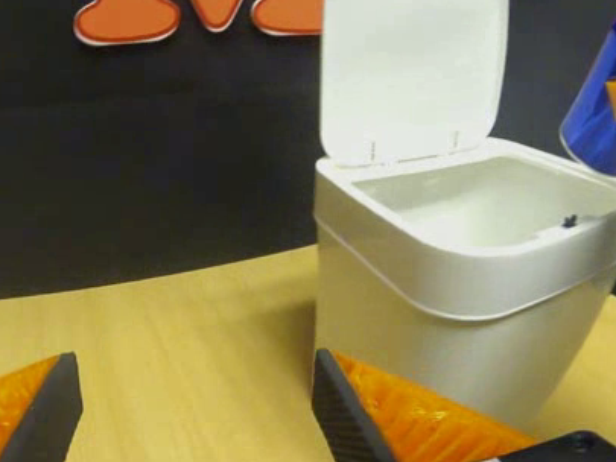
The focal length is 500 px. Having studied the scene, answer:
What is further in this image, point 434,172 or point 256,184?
point 256,184

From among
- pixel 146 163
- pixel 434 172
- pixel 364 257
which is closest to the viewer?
pixel 364 257

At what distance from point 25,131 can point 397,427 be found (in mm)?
483

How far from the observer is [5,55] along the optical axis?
0.38 m

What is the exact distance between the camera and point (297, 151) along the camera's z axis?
2.012 ft

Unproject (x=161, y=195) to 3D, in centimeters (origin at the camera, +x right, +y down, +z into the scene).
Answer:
(-17.2, -4.6, 55.7)

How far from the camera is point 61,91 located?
0.43 m

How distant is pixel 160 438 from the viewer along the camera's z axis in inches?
17.02

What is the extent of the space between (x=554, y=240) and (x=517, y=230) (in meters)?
0.21

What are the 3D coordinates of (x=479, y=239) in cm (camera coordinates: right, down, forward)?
(17.5, 1.5, 47.5)

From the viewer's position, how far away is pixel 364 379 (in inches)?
5.22

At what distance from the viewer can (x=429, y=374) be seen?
28.9 cm

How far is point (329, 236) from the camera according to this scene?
36.5 centimetres

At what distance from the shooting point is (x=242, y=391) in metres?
0.50

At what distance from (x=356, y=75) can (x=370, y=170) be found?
0.09 metres

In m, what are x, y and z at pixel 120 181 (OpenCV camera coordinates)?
(-0.211, -0.061, 0.520)

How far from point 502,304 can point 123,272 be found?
476 millimetres

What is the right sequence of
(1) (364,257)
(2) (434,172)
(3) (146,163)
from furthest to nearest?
(3) (146,163) → (2) (434,172) → (1) (364,257)

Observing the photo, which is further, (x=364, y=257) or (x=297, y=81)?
(x=297, y=81)

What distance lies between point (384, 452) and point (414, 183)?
33.4 cm

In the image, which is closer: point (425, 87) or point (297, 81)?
point (425, 87)

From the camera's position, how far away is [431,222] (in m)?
0.45

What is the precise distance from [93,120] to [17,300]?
29.5 cm
